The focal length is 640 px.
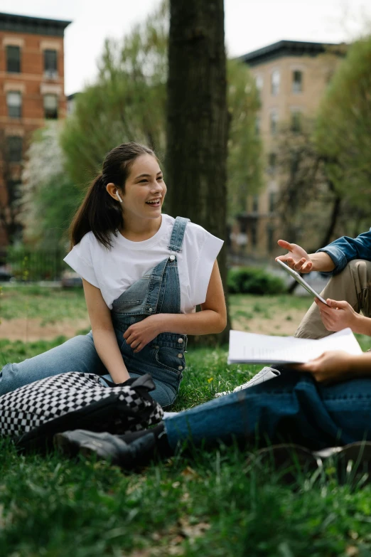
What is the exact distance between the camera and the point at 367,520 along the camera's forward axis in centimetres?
195

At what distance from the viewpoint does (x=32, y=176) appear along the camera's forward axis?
3181 centimetres

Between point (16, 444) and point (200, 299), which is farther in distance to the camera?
point (200, 299)

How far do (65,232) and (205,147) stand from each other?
3789 millimetres

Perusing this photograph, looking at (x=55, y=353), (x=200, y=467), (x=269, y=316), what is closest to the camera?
(x=200, y=467)

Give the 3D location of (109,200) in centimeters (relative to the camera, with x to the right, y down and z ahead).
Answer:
(-42, -43, 354)

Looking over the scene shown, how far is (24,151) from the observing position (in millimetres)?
44000

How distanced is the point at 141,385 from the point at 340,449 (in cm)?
86

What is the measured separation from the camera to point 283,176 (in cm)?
4628

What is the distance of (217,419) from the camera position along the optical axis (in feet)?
8.03

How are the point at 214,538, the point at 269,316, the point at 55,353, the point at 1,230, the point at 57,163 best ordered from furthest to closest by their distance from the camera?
the point at 1,230
the point at 57,163
the point at 269,316
the point at 55,353
the point at 214,538

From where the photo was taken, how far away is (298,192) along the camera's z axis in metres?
24.4

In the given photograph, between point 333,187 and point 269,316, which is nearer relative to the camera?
point 269,316

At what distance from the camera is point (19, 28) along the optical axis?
44344mm

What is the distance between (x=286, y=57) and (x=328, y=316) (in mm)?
49730

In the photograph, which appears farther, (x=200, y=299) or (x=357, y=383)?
(x=200, y=299)

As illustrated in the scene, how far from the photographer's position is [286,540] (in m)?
1.72

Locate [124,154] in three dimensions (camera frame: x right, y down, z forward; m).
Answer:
(-0.33, -0.67, 3.46)

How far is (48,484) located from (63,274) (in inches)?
993

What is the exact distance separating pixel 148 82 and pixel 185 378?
19.5m

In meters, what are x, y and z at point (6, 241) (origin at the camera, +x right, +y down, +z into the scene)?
(-12.29, -2.54, 44.34)

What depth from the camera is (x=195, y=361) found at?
225 inches

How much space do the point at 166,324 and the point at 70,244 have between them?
0.82 meters
